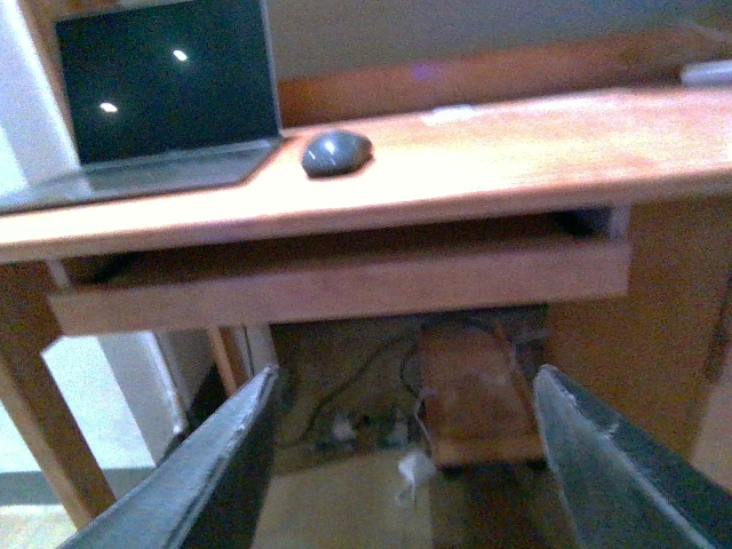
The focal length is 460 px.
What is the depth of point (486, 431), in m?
1.028
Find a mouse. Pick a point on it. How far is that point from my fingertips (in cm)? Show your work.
Where the fingertips would meet: at (402, 382), depth ≈ 10.0 cm
Mouse: at (339, 151), depth ≈ 45.0 cm
Forward = object depth − fingertip depth = 45.0 − 10.0 = 35.0 cm
Right of the fingertips ≈ -3.5 cm
Down from the fingertips ≈ -14.9 cm
Straight-line distance = √(forward² + right² + down²) = √(35.0² + (-3.5)² + (-14.9)²) = 38.2 cm
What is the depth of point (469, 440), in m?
1.015
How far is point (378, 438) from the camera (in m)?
1.185
